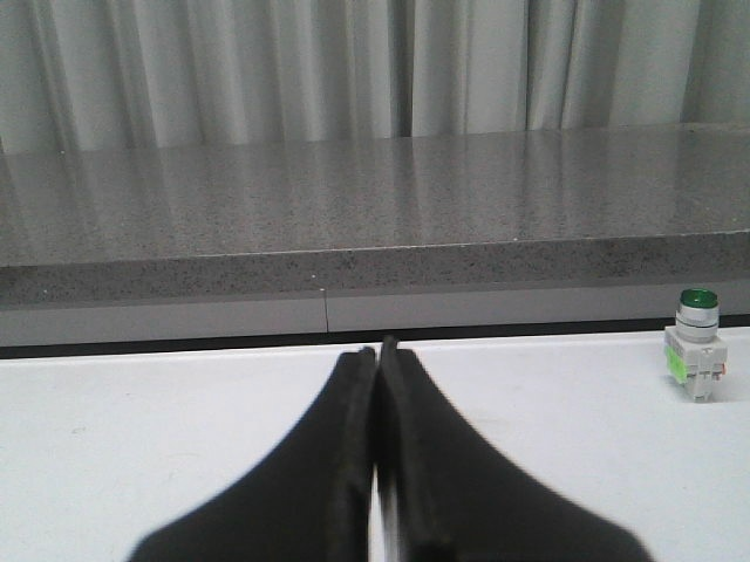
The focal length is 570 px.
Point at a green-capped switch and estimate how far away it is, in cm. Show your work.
Location: (696, 361)
Edge pixels: (696, 288), (696, 402)
Size in pixels = 402 - 288 = 114 px
Physical size ≈ 8.6 cm
Distance = focal length * physical size / size in pixels = 570 * 8.6 / 114 = 43.0 cm
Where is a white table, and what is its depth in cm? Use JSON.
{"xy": [142, 422], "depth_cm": 44.5}
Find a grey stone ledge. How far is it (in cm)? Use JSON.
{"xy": [350, 221], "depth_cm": 58.6}
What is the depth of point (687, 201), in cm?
58.7
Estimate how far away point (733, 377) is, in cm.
45.9
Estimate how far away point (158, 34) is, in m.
1.035
